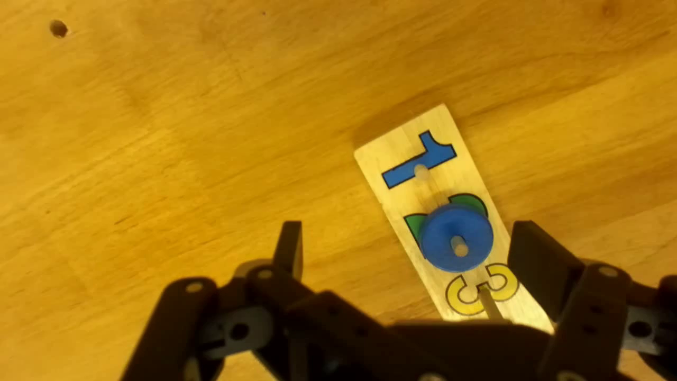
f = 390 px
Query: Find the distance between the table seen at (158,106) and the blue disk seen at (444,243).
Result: 17.9 centimeters
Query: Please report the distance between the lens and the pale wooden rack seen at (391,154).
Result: 21.4 centimeters
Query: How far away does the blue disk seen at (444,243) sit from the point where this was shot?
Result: 21.4 centimeters
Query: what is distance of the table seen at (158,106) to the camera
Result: 22.3 centimeters
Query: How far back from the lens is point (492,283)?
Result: 23.2 centimeters
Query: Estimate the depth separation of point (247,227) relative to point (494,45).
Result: 4.0 centimeters
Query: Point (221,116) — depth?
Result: 22.2 centimeters
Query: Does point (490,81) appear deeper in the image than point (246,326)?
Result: yes
